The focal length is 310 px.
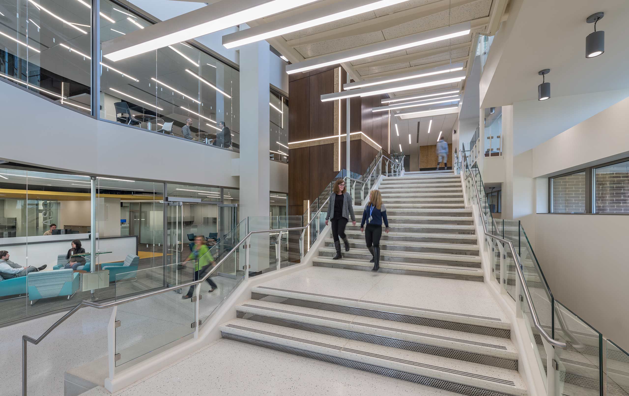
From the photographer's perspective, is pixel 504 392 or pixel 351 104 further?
pixel 351 104

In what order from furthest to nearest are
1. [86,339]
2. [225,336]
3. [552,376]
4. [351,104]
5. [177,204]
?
[351,104]
[177,204]
[86,339]
[225,336]
[552,376]

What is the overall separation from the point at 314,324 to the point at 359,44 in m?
6.85

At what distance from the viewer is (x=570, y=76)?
6.17m

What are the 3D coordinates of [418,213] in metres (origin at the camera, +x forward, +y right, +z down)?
(7.38, 2.51, 0.37)

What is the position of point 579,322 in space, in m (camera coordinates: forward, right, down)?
(1.89, 1.64, 0.77)

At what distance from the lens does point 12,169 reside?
570cm

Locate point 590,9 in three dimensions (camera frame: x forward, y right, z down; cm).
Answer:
(394, 355, -243)

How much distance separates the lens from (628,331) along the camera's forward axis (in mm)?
4723

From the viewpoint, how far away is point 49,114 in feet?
18.2

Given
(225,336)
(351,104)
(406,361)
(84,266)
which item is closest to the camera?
(406,361)

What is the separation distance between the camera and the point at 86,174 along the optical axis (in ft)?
21.8

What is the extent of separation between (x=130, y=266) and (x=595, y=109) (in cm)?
1212

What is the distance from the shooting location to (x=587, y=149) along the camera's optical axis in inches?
221

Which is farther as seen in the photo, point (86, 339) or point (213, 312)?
point (86, 339)

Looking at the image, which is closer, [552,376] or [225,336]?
[552,376]

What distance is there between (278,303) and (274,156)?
8841mm

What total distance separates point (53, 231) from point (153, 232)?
7.30ft

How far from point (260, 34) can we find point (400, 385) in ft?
15.7

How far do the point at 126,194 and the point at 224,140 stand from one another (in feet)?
11.4

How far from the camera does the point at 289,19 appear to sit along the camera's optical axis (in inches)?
171

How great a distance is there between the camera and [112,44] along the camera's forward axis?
427 cm

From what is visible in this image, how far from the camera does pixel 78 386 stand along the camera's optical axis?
3.02m
